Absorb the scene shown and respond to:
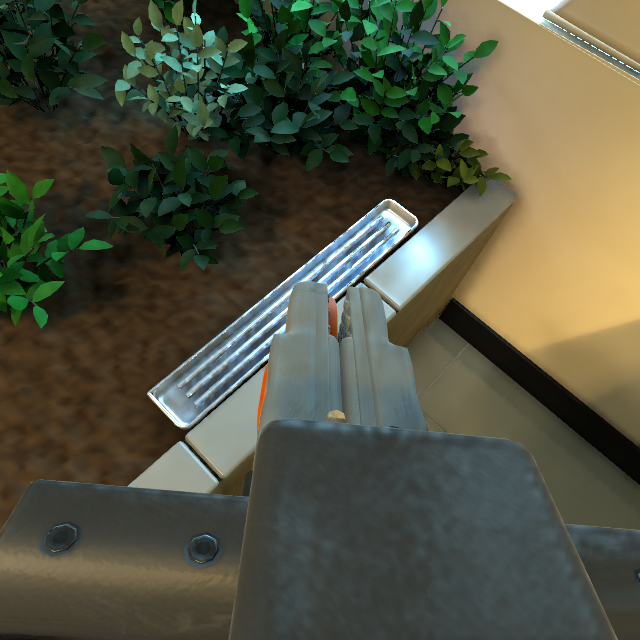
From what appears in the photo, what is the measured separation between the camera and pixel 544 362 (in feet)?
3.833

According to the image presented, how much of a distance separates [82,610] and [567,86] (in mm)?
893

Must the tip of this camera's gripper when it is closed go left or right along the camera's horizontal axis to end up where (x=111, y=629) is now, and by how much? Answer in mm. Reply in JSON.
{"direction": "left", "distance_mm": 27}

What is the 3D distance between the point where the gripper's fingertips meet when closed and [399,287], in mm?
658

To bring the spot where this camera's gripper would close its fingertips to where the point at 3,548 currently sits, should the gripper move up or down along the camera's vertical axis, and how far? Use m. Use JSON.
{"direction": "down", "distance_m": 0.027}

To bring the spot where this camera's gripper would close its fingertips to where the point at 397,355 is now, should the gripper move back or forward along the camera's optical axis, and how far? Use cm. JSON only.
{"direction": "back", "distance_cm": 3.6}

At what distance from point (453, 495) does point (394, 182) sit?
95.0 cm

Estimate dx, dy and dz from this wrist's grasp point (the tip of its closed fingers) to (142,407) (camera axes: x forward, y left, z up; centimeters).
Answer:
(53.1, 24.8, -12.0)

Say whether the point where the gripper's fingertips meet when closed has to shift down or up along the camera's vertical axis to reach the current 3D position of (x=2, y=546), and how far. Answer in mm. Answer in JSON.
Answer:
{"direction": "down", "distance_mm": 27}

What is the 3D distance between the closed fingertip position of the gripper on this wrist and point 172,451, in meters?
0.549

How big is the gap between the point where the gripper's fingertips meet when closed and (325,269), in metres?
0.672

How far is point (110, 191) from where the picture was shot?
0.853 meters

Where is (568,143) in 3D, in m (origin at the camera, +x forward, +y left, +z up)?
(0.809, -0.401, 0.285)

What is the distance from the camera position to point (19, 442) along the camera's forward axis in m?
0.650

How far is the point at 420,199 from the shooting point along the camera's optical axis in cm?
92.5

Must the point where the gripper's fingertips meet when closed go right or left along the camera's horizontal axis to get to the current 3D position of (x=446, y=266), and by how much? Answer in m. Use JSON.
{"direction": "right", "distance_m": 0.211}

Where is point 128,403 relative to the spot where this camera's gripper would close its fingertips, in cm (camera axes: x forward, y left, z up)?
(53.0, 26.7, -11.4)

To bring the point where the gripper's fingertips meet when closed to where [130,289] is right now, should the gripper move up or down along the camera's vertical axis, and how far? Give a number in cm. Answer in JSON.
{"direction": "up", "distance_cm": 4.7}

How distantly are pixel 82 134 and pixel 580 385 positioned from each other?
1.150 m

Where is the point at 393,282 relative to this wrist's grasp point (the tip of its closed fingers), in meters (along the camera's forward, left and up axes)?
(0.647, -0.115, 0.061)
